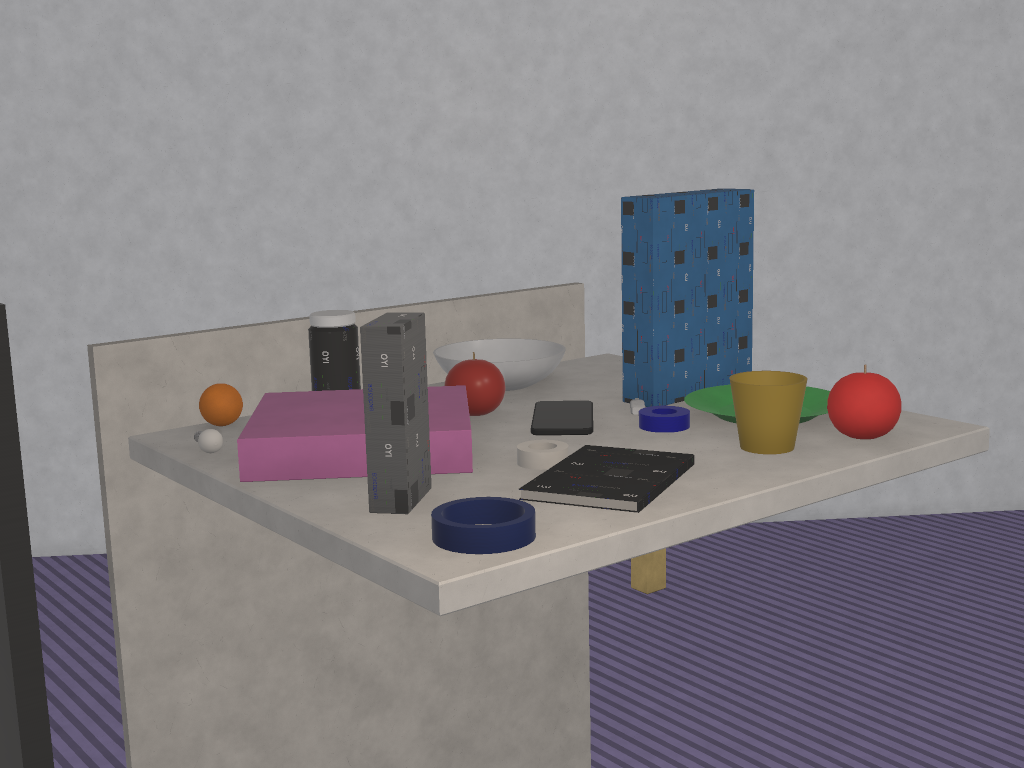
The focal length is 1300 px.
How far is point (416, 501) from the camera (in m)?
1.283
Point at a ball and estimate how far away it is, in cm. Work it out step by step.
Position in the image: (220, 404)
Opposite edges: (199, 404), (242, 404)
Apparent span = 242 - 199 = 43 px
True span ≈ 5.2 cm
Distance = focal length * true span / apparent span = 1300 * 5.2 / 43 = 157.2 cm
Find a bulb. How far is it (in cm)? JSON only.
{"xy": [209, 440], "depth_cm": 149.1}
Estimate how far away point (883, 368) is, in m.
3.993
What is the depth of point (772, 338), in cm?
394.7
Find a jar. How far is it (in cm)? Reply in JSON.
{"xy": [334, 351], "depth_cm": 167.3}
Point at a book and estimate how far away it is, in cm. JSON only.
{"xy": [608, 478], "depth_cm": 132.0}
